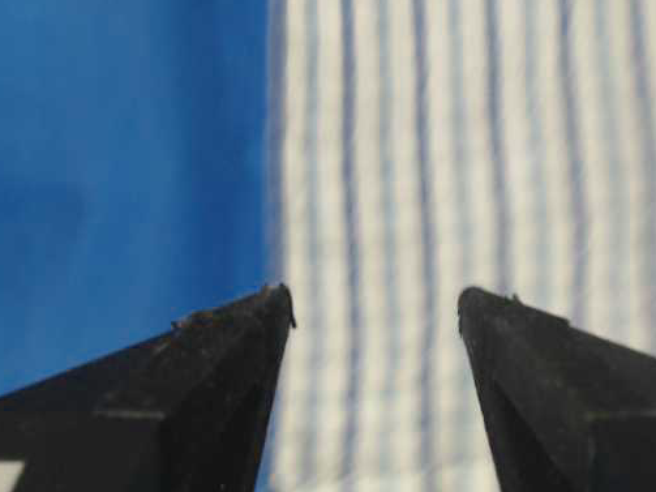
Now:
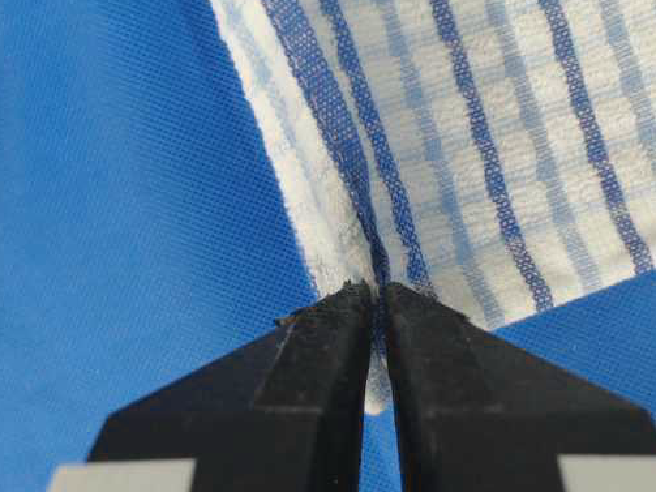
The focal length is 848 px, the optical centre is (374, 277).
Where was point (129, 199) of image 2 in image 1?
[150, 312]
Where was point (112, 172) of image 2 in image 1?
[146, 291]
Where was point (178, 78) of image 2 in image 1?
[214, 243]
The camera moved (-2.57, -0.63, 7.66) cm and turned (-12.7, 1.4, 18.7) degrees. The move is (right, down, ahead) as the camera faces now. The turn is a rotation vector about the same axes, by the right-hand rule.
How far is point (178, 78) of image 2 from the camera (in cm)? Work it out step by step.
Same point in image 1: (214, 243)
Lens distortion: small
With the camera's turn undone = (214, 243) rotated by (12.7, -1.4, -18.7) degrees = (154, 112)
Shift in y = 112 - 78 = 34 px
Pixels from centre = 112 - 277 = -165 px
Depth = (focal length * move down - pixels from centre * move ahead) / shift = (848 * (-0.63) - (-165) * 7.66) / 34 = (-534.24 - (-1263.9)) / 34 = 729.66 / 34 = 21.5 cm
